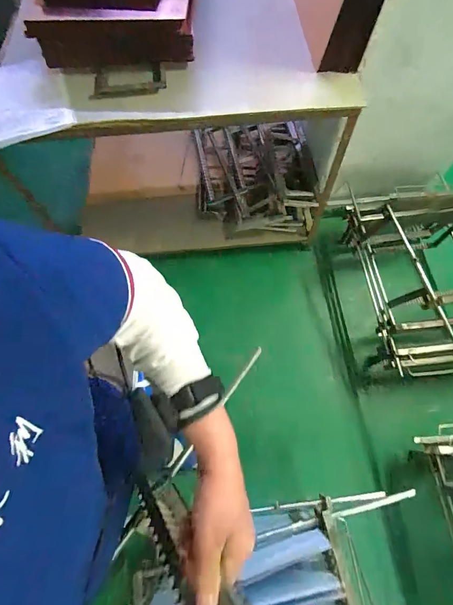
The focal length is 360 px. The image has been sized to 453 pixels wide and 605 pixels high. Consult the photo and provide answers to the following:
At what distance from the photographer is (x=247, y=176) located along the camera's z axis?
175.7 centimetres

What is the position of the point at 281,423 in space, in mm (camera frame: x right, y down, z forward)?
(246, 517, 1739)

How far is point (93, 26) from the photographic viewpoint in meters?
0.826

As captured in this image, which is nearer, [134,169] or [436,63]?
[436,63]

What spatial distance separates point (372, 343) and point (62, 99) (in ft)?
5.005

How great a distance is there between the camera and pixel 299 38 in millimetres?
1077

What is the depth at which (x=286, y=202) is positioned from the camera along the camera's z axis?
57.07 inches

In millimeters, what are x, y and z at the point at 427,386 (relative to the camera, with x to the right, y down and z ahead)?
(804, 313, 1517)

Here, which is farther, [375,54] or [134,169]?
[134,169]

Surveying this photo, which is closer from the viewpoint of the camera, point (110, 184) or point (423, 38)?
point (423, 38)

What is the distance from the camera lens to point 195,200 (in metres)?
1.601

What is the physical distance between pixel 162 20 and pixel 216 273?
1.190 meters

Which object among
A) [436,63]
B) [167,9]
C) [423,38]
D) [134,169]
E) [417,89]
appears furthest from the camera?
[134,169]

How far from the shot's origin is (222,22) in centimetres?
109.7

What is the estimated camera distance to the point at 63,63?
91.3 cm

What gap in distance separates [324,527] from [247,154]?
149.7 cm

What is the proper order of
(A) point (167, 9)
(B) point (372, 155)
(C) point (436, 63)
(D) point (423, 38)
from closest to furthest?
(A) point (167, 9) < (D) point (423, 38) < (C) point (436, 63) < (B) point (372, 155)

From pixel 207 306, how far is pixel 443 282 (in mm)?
1238

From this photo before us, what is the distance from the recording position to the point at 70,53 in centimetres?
89.2

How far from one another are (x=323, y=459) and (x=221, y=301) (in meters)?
0.820

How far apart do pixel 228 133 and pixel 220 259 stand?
25.09 inches

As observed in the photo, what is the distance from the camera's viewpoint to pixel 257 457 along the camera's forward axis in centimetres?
169.0

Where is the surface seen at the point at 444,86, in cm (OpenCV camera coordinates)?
(72.3, -71.6, 106.6)
